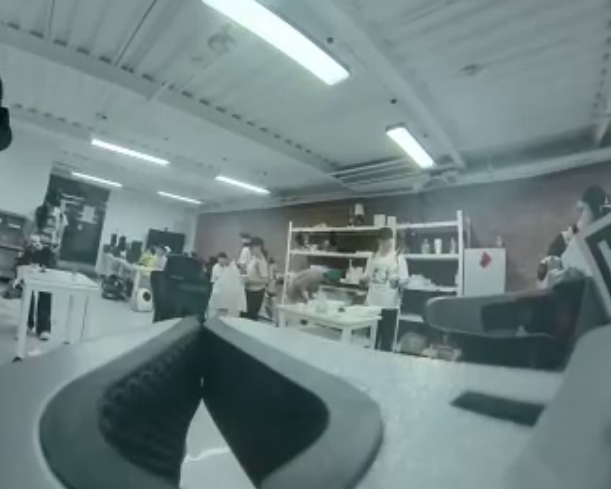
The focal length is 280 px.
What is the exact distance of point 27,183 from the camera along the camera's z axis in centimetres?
284.7

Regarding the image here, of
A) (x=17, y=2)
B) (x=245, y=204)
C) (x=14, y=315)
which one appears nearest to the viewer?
(x=17, y=2)

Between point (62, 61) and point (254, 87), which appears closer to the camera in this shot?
point (62, 61)

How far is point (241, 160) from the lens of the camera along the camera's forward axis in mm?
4624

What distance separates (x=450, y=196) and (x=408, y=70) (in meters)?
2.477

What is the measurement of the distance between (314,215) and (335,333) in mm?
2934

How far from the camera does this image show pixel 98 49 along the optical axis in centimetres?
165.3

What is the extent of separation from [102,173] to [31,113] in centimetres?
157.3

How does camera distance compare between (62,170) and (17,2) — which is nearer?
(17,2)

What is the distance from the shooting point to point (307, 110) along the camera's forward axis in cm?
300.6

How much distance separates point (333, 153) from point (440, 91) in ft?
6.268

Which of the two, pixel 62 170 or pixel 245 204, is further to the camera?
pixel 245 204

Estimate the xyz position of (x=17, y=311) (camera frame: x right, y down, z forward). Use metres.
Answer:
(-3.270, 1.051, 2.278)

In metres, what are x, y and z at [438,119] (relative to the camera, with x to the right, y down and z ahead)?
(1.503, -1.241, 2.965)

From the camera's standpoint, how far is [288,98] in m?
2.774

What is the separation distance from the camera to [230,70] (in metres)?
2.234

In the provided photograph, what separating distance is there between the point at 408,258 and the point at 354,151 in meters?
1.692

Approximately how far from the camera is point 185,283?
2.005 metres

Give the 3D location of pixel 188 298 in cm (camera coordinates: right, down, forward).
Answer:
(-83.9, 43.2, 202.8)

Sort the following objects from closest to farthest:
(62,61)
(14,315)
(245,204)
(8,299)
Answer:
(62,61) → (14,315) → (8,299) → (245,204)

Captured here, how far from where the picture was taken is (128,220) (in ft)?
14.121

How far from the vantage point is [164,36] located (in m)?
1.676

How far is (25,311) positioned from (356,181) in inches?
185.56
